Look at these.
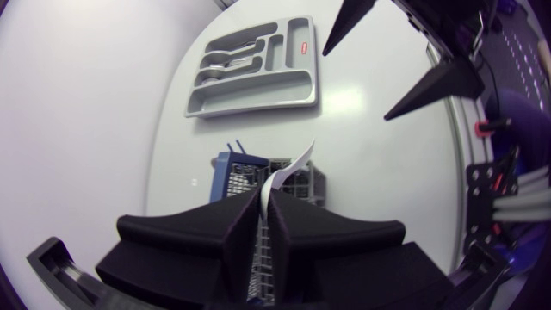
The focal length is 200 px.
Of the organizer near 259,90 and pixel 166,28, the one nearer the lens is the organizer near 259,90.
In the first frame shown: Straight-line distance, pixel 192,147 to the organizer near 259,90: 253 mm.
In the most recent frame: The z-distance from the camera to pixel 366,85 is 360 mm.
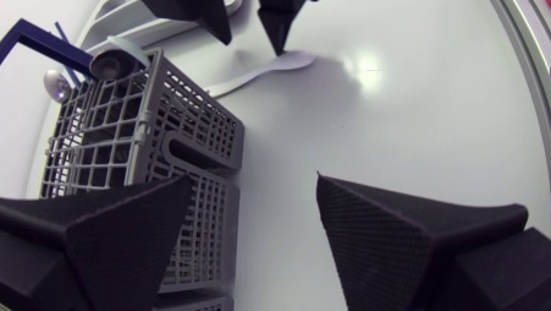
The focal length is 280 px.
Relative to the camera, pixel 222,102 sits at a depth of 281 mm.
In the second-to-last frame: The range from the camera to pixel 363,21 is 403 mm.
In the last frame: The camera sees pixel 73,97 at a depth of 201 mm.
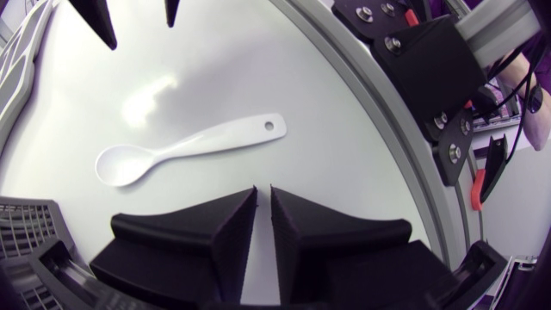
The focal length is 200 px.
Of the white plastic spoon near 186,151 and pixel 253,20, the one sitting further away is pixel 253,20.
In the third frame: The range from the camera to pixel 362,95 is 134 mm.
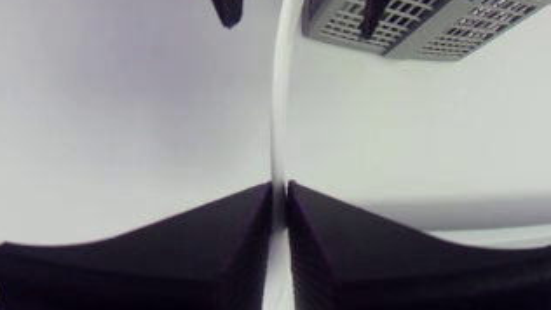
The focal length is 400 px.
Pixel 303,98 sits 270 mm from the camera.
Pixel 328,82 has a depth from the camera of 277 mm.
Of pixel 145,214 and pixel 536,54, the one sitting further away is pixel 536,54.
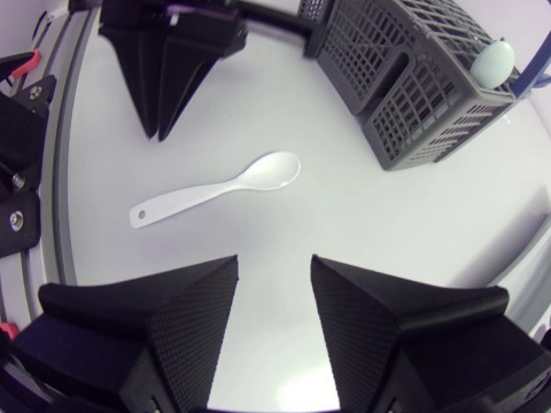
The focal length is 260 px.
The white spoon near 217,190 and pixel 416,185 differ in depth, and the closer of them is the white spoon near 217,190.
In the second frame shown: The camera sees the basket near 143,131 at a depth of 139 mm.
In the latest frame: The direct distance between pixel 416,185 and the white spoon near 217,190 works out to 176 mm.
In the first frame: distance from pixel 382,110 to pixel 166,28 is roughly 906 mm
